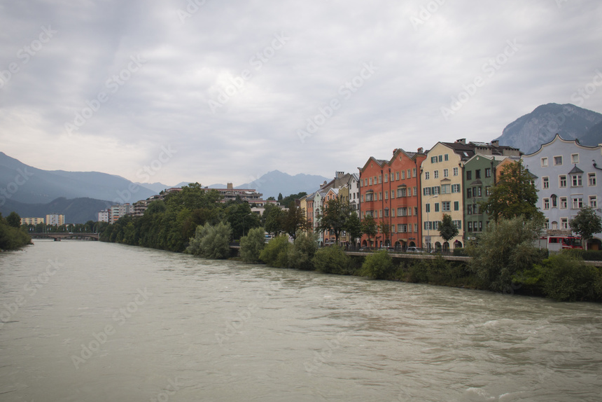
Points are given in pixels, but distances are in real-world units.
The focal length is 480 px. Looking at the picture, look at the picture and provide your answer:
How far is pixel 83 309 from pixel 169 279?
18819 mm

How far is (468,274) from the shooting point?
39176 millimetres

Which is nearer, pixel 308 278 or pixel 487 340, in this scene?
pixel 487 340

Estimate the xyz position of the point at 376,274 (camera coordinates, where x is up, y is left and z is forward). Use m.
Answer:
(-6.97, -7.14, 45.78)

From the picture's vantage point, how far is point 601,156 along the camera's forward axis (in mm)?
47776

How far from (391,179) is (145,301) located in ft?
162

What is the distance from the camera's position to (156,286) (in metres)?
40.6

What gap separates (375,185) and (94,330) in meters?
59.7

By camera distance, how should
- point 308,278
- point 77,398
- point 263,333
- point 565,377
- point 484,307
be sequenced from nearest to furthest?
point 77,398, point 565,377, point 263,333, point 484,307, point 308,278

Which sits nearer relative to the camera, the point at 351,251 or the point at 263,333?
the point at 263,333

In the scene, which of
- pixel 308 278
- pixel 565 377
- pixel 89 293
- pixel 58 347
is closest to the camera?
pixel 565 377

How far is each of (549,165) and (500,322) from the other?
112 ft

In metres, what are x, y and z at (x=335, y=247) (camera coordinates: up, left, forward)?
(-5.17, -3.82, 53.28)

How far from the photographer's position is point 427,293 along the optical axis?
3555cm

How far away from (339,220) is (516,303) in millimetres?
36621

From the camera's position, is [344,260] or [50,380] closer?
[50,380]

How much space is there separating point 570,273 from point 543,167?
25.5 meters

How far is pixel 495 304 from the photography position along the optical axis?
3026 cm

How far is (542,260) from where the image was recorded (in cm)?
3352

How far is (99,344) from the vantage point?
19.2 meters

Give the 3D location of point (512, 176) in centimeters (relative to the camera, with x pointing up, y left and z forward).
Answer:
(211, -1813, 4194)

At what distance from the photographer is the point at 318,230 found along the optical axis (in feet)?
214

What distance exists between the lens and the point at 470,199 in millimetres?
59305
